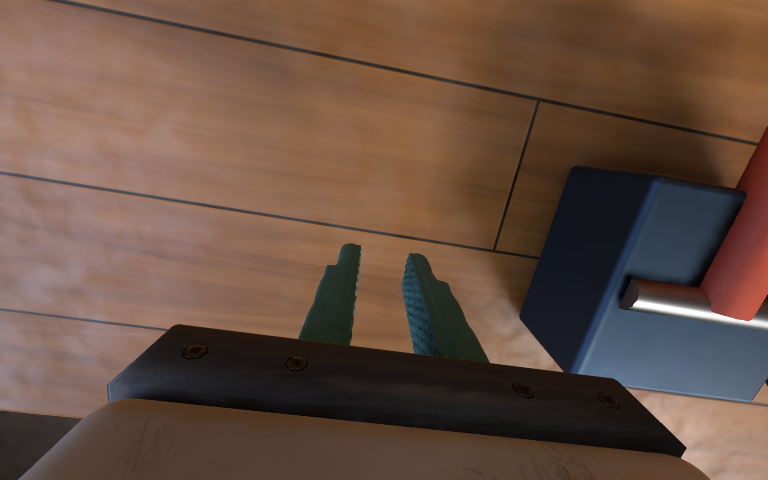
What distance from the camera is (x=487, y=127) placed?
22.8cm

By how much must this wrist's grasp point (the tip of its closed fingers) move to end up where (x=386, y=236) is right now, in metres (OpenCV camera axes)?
(0.003, -0.019, 0.067)

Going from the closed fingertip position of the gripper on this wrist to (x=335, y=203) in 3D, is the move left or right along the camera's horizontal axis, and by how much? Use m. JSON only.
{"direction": "left", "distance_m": 0.037}

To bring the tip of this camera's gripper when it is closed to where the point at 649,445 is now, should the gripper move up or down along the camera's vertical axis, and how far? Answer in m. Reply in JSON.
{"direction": "down", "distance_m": 0.024}

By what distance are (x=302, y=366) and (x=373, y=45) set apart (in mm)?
217

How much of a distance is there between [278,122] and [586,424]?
235mm

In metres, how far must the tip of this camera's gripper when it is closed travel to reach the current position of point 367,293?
0.09

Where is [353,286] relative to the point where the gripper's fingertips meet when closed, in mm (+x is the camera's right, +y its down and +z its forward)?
(-12, 3, -58)

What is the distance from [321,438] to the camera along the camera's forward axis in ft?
0.16

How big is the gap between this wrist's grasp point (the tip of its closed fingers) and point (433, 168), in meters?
0.10

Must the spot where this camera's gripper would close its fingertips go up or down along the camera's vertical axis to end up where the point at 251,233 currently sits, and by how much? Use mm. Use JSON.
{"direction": "up", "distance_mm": 22}

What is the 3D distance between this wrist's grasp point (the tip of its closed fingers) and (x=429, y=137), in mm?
109

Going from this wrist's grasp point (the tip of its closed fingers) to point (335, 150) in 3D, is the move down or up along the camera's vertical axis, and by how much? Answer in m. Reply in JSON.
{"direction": "up", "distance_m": 0.084}

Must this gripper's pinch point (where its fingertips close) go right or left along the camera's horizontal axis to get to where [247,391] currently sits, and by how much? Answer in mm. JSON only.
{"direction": "left", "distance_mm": 24}

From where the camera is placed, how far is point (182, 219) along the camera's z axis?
0.24 metres

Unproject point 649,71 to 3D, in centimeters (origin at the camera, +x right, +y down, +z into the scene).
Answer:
(19.2, -12.2, 22.0)

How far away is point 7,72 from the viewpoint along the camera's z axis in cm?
20.7

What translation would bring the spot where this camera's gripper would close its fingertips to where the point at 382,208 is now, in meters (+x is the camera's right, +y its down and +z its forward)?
(0.000, -0.042, 0.059)

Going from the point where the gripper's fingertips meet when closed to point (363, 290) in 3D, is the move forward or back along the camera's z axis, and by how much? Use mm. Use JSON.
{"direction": "forward", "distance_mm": 81}
